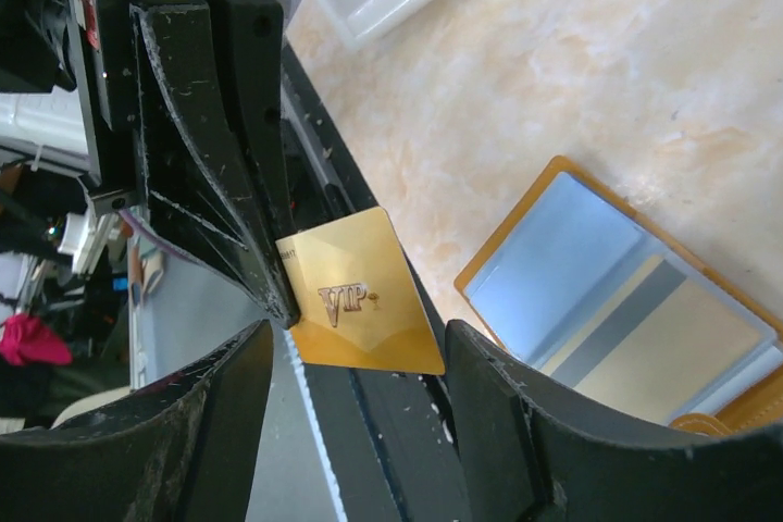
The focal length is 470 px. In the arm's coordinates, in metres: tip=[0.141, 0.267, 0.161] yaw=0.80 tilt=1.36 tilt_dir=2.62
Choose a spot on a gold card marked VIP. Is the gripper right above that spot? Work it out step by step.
Gold card marked VIP: pixel (361, 295)
Going straight down, the gripper lands at: (389, 335)
Error right in the picture ~ -0.005 m
Error up in the picture ~ 0.014 m
Picture right, in the arm's axes = (cos(yaw), sin(yaw)) = (cos(0.80), sin(0.80)) = (0.697, 0.717)
Picture up, in the arm's axes = (-sin(yaw), cos(yaw)) = (-0.717, 0.697)
Move = error right * picture right + error up * picture up = -0.005 * (0.697, 0.717) + 0.014 * (-0.717, 0.697) = (-0.014, 0.006) m
New position = tip + move = (0.141, 0.267) + (-0.014, 0.006) = (0.127, 0.273) m
Length of the move = sqrt((-0.014)**2 + 0.006**2) = 0.015 m
Lined up (within 0.02 m)? 0.015 < 0.02, so yes
